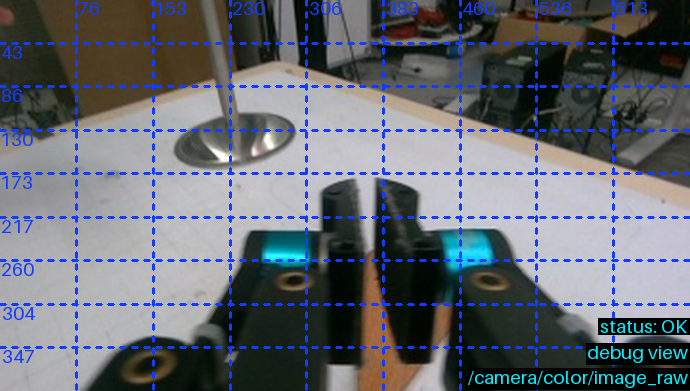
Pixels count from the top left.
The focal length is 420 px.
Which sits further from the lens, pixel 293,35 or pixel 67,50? pixel 293,35
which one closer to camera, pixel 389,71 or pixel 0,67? pixel 0,67
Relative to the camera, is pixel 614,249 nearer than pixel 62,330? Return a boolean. False
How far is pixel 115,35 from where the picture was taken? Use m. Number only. 1.68
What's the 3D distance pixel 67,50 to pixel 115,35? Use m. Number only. 0.19
